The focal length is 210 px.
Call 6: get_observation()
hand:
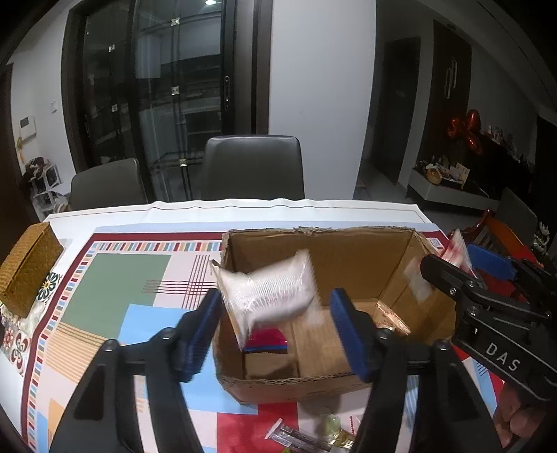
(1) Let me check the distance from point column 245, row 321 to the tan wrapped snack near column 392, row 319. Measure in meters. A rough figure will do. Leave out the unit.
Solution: 0.26
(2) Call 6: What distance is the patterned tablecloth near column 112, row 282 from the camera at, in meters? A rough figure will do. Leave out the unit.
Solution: 0.32
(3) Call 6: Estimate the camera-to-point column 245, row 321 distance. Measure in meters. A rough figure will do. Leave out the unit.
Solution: 0.10
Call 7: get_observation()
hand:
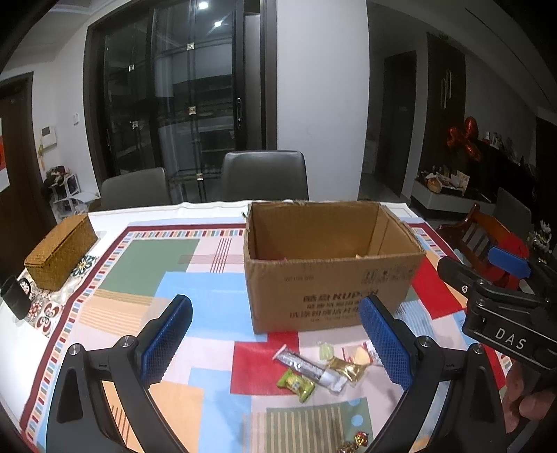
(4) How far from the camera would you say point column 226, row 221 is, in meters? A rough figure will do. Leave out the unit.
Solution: 0.59
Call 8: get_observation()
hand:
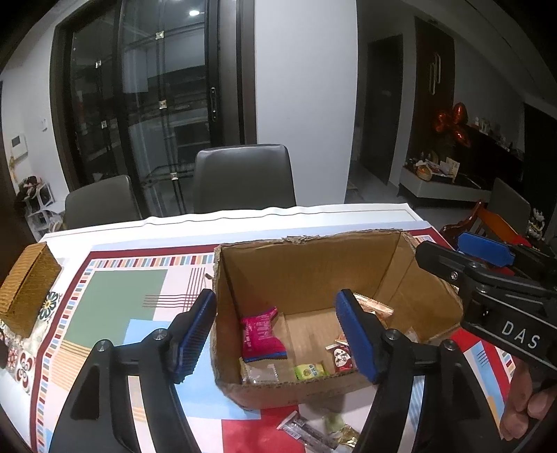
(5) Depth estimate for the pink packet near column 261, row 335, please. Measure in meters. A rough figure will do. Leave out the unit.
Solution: 0.25
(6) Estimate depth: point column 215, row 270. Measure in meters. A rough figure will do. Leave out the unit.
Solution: 0.19
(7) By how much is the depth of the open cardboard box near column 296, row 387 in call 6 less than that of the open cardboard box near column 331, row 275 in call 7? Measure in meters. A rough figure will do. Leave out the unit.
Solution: 0.12
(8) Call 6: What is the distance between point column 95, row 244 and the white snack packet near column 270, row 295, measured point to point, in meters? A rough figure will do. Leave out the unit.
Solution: 0.55
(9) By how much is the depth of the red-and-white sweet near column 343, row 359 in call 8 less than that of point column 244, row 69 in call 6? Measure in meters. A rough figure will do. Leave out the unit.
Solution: 0.71
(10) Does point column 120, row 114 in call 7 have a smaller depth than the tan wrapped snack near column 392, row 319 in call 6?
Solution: no
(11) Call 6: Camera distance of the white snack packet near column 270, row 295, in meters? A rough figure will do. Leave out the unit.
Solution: 0.10
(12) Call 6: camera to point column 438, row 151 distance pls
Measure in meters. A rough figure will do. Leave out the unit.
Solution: 1.82
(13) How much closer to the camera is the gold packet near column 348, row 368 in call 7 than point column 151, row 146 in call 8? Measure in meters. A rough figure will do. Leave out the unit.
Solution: 0.93
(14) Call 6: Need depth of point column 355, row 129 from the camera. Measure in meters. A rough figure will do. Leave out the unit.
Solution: 1.11
